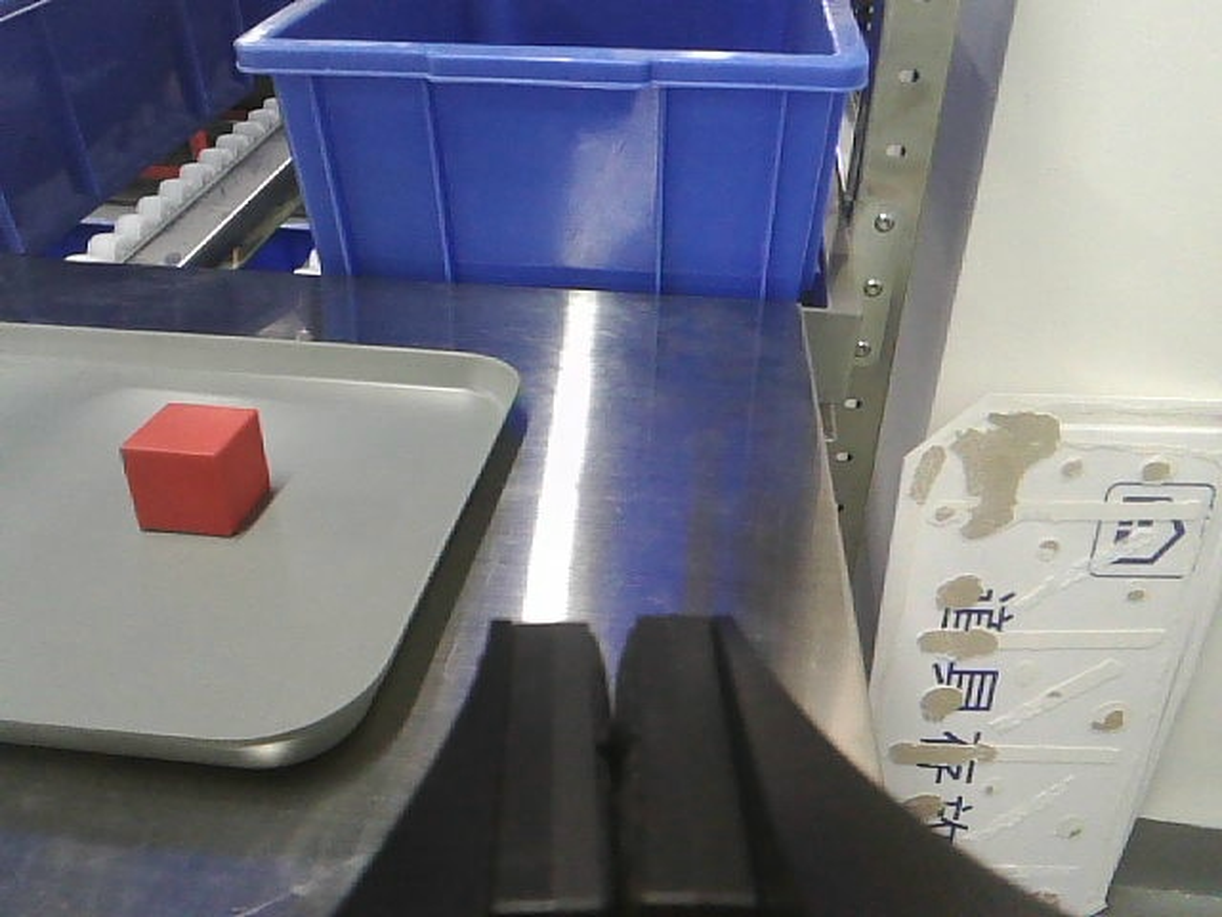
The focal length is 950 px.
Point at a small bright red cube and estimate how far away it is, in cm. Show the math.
Location: (197, 459)
Edges: (194, 404), (194, 532)
Span in pixels = 532 − 404 = 128 px
Real span ≈ 4.7 cm
Depth = focal length × real span ÷ span in pixels = 950 × 4.7 ÷ 128 = 34.9 cm
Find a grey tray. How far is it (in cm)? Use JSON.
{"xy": [239, 650], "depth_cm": 29.4}
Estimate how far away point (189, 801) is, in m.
0.250
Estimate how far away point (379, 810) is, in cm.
24.9
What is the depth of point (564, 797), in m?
0.081
